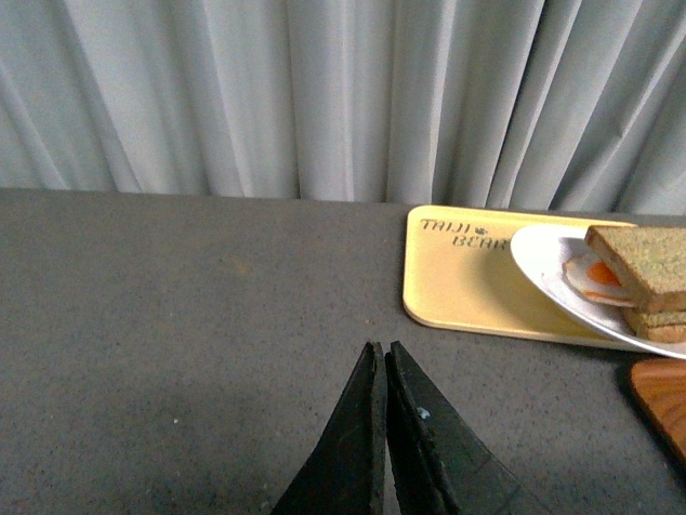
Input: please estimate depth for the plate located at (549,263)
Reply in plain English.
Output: Looks like 17.9 in.
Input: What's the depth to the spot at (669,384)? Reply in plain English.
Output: It's 13.7 in away.
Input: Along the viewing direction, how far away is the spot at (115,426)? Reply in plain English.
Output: Somewhere near 12.6 in.
